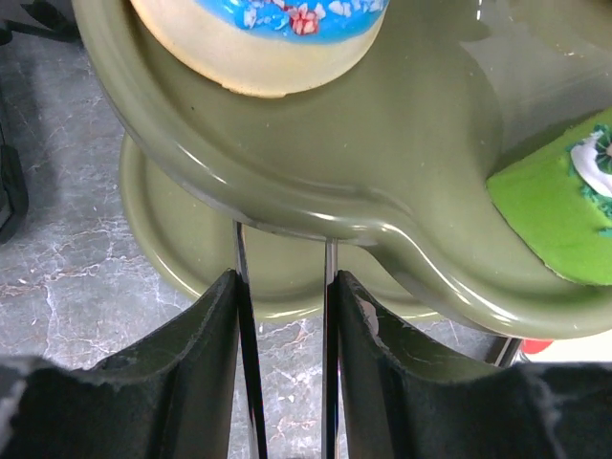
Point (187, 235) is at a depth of 225 mm.
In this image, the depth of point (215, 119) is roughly 103 mm.
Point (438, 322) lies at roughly 263 mm from the camera.
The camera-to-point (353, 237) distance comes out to 110 mm.
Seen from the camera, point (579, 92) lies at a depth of 139 mm.
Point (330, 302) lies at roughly 138 mm from the camera.
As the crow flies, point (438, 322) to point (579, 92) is 163 mm.
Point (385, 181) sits 116 mm from the camera.
